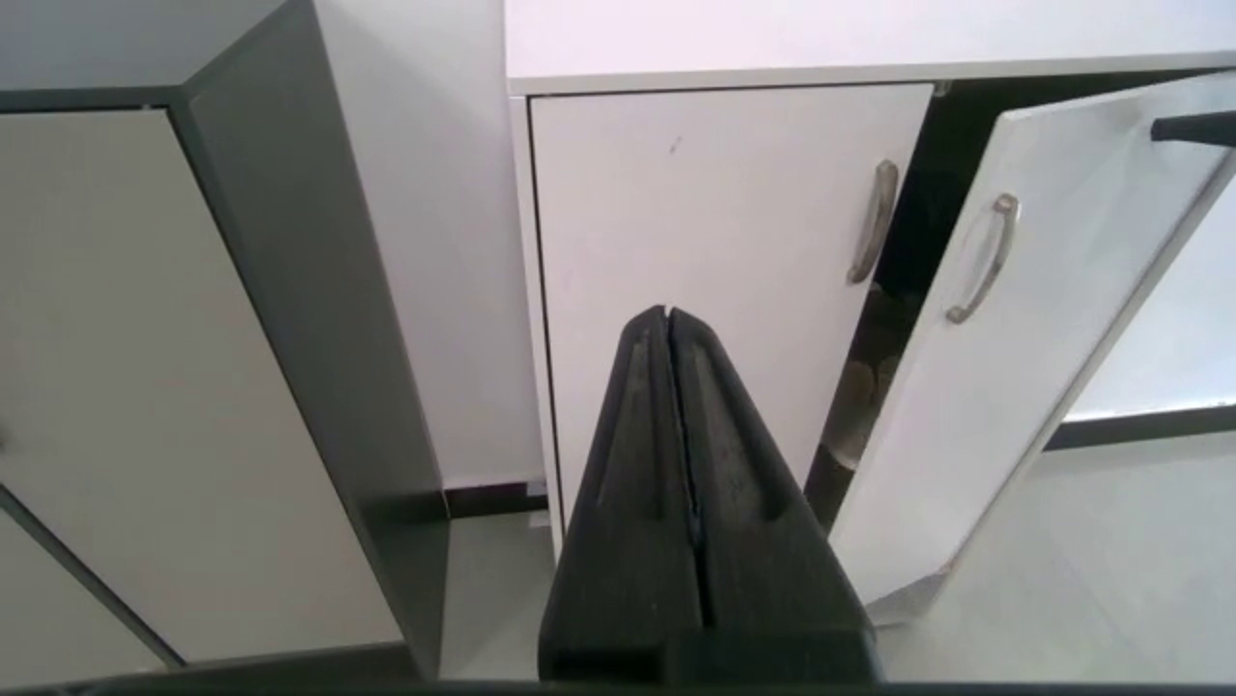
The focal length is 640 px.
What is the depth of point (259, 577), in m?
0.609
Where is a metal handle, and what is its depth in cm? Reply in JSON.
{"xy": [885, 173], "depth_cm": 39.5}
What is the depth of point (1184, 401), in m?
1.171
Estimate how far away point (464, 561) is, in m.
0.956
